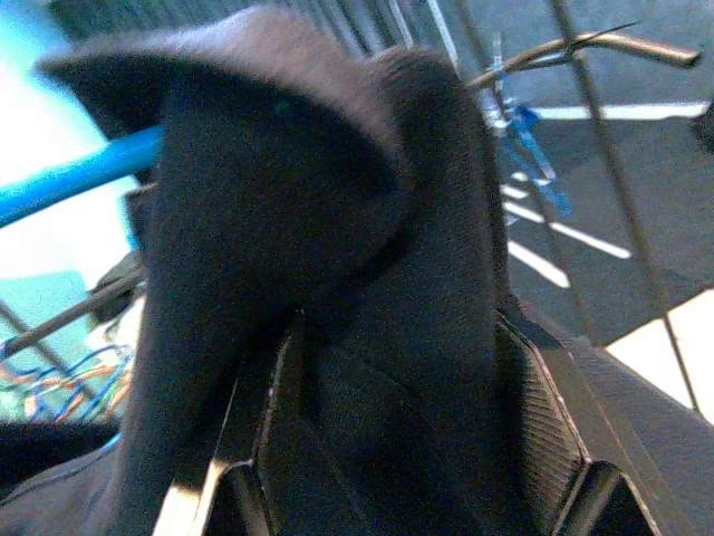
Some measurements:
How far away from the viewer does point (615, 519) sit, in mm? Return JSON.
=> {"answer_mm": 61}
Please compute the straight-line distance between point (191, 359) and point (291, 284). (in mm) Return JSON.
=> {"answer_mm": 23}
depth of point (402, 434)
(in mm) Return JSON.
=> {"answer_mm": 93}
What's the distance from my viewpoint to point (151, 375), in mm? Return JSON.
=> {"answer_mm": 72}
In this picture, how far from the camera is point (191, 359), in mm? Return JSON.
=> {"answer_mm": 72}
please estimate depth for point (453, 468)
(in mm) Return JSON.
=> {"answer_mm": 88}
